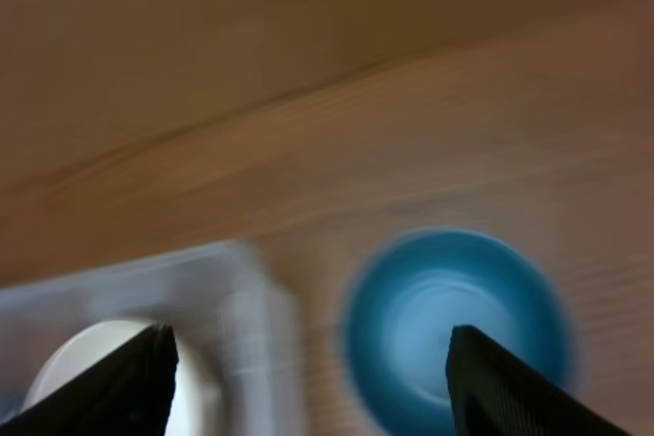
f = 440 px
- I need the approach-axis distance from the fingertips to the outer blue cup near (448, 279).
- 262 millimeters
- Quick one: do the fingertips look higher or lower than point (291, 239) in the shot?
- lower
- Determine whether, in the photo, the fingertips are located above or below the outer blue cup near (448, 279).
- below
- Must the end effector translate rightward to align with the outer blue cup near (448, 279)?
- yes
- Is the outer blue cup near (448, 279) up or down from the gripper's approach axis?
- down
